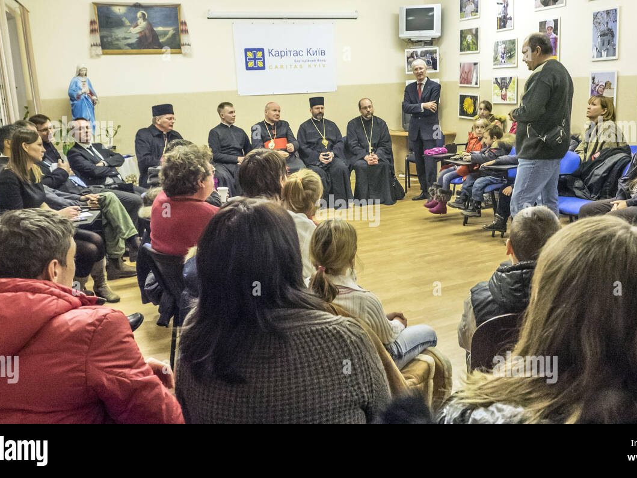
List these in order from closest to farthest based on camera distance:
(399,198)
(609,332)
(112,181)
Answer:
1. (609,332)
2. (112,181)
3. (399,198)

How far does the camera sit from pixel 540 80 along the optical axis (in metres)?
4.18

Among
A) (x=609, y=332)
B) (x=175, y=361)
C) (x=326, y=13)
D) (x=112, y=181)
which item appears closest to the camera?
(x=609, y=332)

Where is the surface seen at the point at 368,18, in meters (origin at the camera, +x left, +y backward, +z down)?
(-0.82, -9.58, -3.59)

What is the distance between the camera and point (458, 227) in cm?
608

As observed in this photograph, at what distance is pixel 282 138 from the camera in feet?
24.8

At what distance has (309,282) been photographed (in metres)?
2.34

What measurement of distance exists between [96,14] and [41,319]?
7.95 meters

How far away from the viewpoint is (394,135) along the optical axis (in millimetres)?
9505

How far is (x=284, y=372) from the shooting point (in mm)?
1297

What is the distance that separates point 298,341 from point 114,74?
8.05 metres

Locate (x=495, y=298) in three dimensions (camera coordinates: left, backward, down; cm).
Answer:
(-66, -217, 22)

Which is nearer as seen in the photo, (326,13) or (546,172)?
(546,172)

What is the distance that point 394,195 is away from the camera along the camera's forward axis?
7.66 metres

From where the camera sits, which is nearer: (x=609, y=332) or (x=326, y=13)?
(x=609, y=332)

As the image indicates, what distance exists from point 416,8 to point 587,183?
518 centimetres

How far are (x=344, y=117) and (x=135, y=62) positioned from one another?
333 centimetres

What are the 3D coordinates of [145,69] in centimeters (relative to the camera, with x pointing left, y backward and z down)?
(247, -859, -243)

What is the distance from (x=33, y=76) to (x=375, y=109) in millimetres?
5086

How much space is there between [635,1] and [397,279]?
420cm

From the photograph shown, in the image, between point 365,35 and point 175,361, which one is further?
point 365,35

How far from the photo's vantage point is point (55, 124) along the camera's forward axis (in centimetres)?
812

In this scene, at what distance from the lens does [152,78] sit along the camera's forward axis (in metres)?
8.64
